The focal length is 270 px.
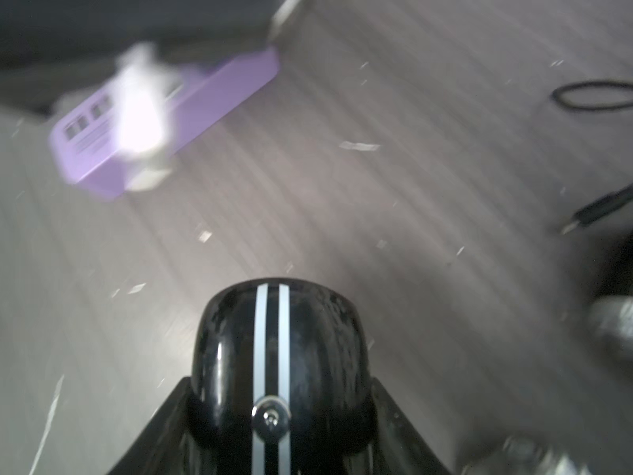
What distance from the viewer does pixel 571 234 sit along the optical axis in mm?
155

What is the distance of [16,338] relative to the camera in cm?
16.9

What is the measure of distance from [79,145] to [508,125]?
0.267m

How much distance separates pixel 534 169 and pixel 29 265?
0.345 m

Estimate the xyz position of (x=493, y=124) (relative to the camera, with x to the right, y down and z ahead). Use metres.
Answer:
(0.105, -0.063, 0.171)

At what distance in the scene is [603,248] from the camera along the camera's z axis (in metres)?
0.153

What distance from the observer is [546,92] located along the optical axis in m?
0.172

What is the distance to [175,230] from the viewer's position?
0.175 metres

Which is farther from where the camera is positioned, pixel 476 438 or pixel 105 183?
pixel 105 183

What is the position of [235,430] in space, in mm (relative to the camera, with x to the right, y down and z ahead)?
(-20, 43, 62)

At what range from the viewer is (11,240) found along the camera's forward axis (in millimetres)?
185

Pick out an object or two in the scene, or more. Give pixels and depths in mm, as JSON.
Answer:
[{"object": "shaver", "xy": [281, 353], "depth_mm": 66}]

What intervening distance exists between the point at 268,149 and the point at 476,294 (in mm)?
149

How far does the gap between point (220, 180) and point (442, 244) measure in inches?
5.73

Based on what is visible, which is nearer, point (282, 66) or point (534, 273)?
point (534, 273)

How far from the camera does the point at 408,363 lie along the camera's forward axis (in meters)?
0.148

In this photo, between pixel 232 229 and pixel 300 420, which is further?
pixel 232 229

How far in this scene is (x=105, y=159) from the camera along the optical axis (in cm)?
15.6
